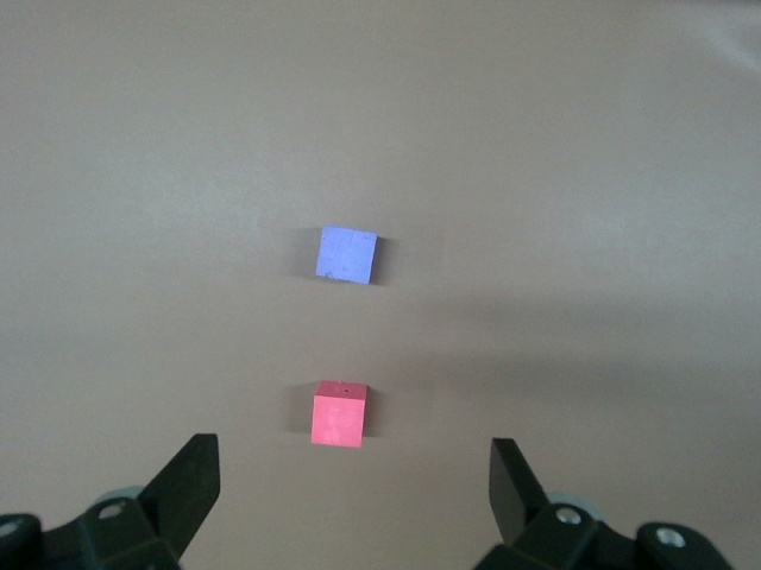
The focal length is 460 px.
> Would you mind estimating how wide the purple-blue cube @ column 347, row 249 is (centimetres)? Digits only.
6.1
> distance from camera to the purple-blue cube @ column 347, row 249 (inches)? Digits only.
20.6
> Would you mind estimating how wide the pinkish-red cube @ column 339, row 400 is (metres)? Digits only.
0.058
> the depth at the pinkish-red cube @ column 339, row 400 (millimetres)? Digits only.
538
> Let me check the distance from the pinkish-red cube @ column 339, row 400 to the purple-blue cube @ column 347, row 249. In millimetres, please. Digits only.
176
